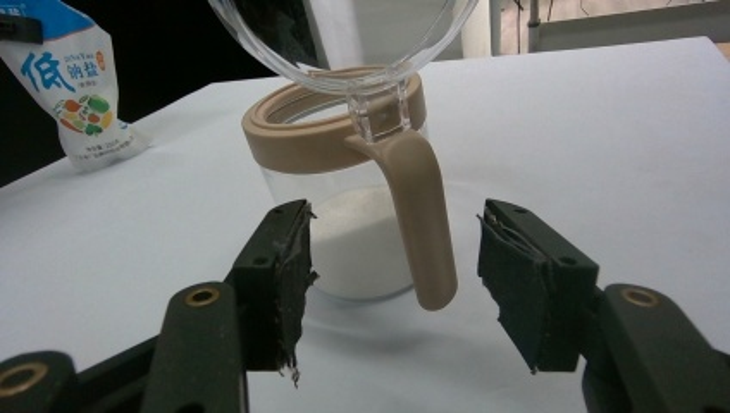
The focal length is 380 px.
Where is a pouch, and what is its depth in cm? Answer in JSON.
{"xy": [73, 92], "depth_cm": 38.6}
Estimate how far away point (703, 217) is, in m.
0.18
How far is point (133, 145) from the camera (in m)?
0.44
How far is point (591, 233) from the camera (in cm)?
19.2
